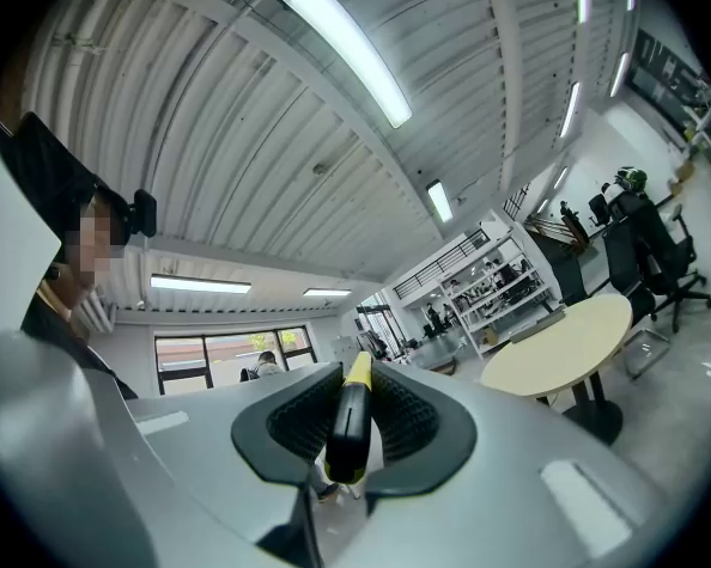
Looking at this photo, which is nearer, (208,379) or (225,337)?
(208,379)

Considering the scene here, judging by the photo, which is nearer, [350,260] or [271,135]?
[271,135]

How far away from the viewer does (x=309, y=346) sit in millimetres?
4854

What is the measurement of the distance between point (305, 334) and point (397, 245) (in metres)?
3.462

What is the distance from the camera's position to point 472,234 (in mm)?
8521

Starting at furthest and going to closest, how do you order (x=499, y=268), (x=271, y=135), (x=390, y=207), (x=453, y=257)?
(x=453, y=257) > (x=499, y=268) > (x=390, y=207) > (x=271, y=135)

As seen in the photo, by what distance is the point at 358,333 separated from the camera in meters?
5.985

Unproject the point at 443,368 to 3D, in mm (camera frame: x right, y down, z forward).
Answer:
(1992, 1946, 3687)

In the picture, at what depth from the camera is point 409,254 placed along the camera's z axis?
4.563 meters

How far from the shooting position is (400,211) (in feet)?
9.105

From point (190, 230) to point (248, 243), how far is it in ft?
2.293

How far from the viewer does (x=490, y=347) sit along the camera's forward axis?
3.003 metres

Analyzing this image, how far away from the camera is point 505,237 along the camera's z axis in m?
3.056

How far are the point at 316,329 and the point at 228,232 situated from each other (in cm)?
379.9

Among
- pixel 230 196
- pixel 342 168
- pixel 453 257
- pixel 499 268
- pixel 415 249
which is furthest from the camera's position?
pixel 453 257

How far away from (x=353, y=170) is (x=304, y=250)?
1.383 m

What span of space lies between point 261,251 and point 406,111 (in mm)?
2269

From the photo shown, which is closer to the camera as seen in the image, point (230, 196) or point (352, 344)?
point (230, 196)

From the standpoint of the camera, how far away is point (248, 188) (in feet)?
4.722

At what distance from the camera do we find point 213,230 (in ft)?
5.340

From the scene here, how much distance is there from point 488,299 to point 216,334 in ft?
18.579

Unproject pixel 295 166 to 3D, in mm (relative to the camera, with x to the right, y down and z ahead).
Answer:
(-570, -1100, 1463)

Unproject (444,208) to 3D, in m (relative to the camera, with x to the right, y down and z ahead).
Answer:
(1.370, -1.147, 2.472)
